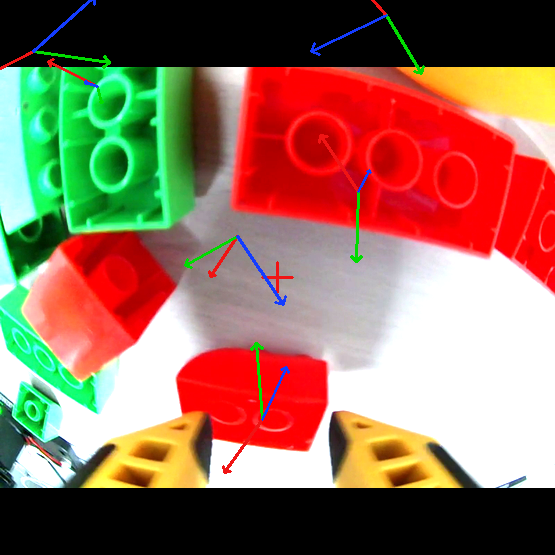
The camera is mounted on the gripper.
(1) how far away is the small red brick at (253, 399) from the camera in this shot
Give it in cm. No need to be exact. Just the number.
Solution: 8
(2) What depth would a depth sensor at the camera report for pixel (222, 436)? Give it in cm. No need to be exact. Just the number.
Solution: 9
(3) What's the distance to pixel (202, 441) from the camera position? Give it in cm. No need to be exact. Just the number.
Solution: 8
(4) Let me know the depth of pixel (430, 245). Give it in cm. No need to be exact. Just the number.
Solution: 8
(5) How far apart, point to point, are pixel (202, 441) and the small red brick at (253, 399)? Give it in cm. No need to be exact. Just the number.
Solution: 2
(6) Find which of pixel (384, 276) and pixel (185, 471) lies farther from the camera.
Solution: pixel (384, 276)
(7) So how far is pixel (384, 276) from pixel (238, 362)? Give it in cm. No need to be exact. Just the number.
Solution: 5
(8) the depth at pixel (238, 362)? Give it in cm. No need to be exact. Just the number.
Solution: 9
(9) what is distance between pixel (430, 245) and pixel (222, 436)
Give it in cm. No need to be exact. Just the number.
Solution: 9
